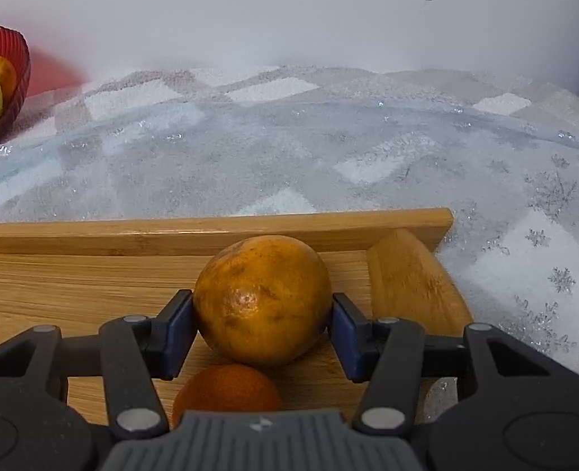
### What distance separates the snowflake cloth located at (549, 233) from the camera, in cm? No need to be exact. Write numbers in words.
twenty-two centimetres

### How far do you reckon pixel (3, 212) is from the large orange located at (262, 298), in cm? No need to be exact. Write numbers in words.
twenty-five centimetres

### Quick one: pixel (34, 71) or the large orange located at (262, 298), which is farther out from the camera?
pixel (34, 71)

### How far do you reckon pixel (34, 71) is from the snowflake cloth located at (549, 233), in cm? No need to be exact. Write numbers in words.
sixty-three centimetres

